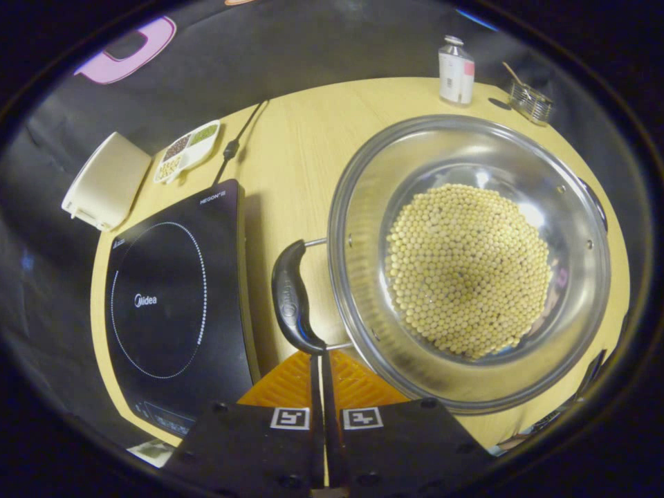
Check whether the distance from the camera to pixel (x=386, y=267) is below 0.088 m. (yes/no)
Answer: no
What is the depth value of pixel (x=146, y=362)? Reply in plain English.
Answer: That's 0.148 m.
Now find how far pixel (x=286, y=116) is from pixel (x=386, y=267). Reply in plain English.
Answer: 0.350 m
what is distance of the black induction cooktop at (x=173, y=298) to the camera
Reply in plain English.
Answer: The depth is 0.170 m.
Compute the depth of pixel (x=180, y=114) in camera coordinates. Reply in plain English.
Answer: Maybe 0.331 m.
